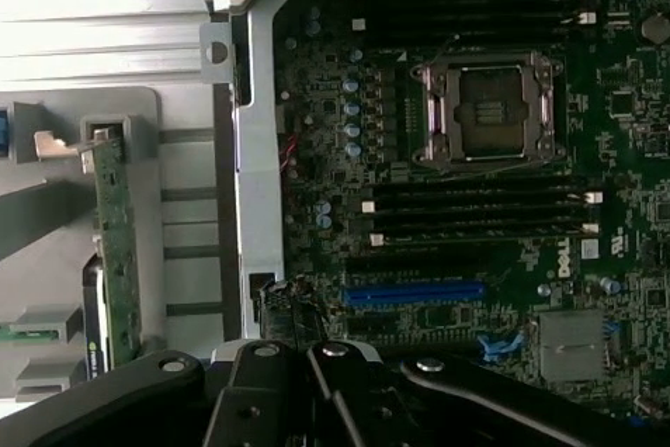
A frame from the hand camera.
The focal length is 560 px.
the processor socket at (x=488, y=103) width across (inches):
3.3
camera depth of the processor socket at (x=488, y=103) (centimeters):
36.1
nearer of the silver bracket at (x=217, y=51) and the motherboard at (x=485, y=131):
silver bracket
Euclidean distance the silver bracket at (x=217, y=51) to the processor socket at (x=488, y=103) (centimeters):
21.4
